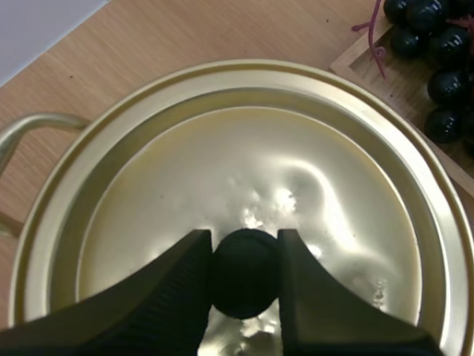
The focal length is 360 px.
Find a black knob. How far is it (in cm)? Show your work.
Pixel: (244, 290)
Opposite edges: (244, 229), (244, 319)
Size in pixels = 319 - 229 = 90 px
Physical size ≈ 2.9 cm
Depth = focal length × physical size / size in pixels = 360 × 2.9 / 90 = 11.6 cm
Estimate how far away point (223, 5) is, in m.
0.244
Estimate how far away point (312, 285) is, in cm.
8.1
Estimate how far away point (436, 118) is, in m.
0.190
